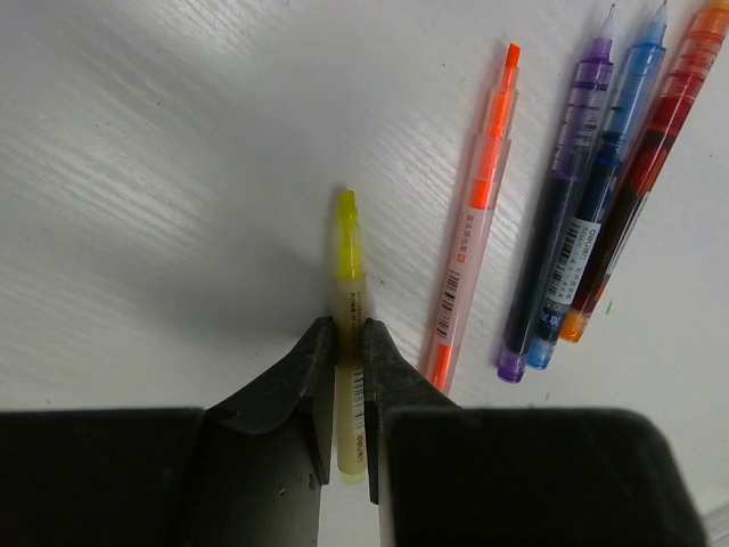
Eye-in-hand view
range to the red pen @ (650, 160): 14 centimeters
3D distance between the blue pen @ (612, 165) and the spot at pixel (250, 277): 12 centimeters
the red pen @ (650, 160) ↔ the purple pen @ (566, 187) distance: 3 centimeters
depth to the blue pen @ (612, 165): 14 centimeters
the orange pen @ (478, 228)–the yellow pen @ (349, 256) distance: 4 centimeters
